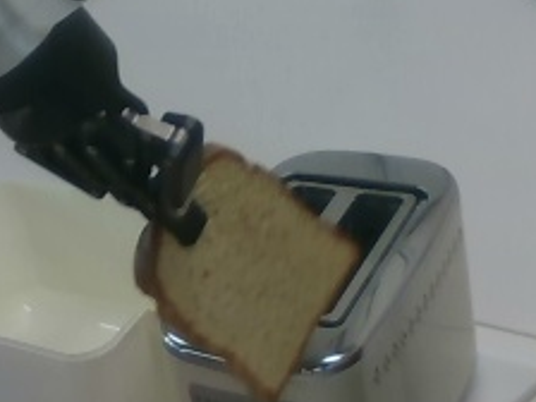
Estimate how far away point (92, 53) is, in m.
0.722
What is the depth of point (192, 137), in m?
0.741
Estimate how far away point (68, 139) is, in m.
0.776
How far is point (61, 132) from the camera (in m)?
0.730
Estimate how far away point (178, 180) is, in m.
0.756
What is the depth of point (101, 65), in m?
0.727
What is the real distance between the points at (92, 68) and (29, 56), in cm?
3.1
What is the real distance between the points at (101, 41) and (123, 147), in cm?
5.8
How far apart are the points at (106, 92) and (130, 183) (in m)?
0.065
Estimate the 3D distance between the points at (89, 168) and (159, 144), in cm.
5.5
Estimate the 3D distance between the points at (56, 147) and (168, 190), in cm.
6.4
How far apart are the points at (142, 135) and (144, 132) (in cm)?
0.4
